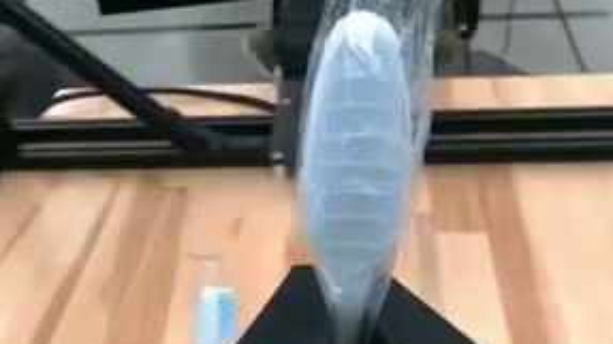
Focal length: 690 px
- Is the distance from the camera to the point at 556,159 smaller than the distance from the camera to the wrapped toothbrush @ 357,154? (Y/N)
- N
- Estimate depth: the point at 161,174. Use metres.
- 0.720 m
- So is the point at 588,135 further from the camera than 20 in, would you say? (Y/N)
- Y
